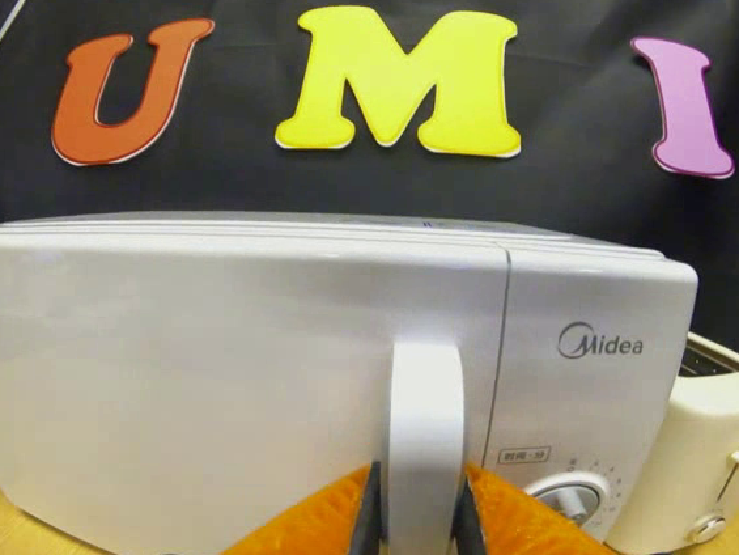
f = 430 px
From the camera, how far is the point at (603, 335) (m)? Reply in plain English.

Measured from the camera, the point at (603, 335) is 0.110m away.

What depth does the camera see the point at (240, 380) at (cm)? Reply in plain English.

The distance from the camera to the point at (240, 380) is 12.0cm.

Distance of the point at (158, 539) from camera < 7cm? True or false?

false

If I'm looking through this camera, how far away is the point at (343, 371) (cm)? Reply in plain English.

The point at (343, 371) is at a depth of 11.8cm.

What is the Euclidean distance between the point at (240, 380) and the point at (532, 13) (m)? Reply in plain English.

The straight-line distance between the point at (240, 380) and the point at (532, 13) is 0.707m.

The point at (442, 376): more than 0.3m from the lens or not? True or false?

false

